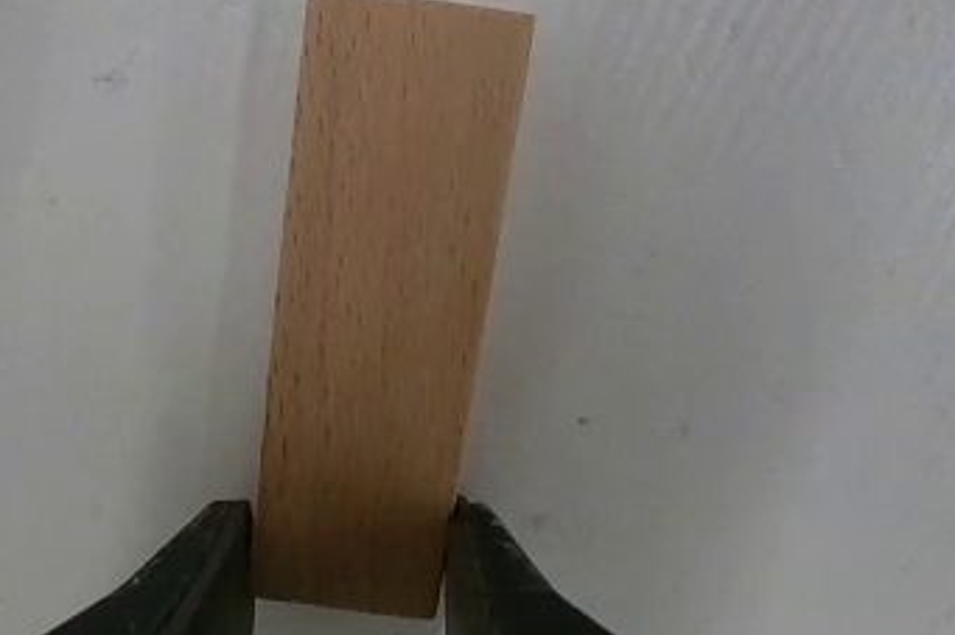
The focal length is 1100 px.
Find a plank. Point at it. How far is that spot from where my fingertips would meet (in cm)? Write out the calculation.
Where the fingertips would meet: at (345, 526), depth: about 14.9 cm
Plank: at (410, 82), depth: about 12.1 cm
Forward = object depth - fingertip depth = 12.1 - 14.9 = -2.8 cm
Right of the fingertips: about 0.8 cm
Down from the fingertips: about -5.2 cm
Distance = sqrt(forward^2 + right^2 + down^2) = sqrt((-2.8)^2 + 0.8^2 + (-5.2)^2) = 6.0 cm
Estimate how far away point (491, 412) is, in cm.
14.5
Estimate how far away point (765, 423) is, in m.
0.14
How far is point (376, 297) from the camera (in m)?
0.13
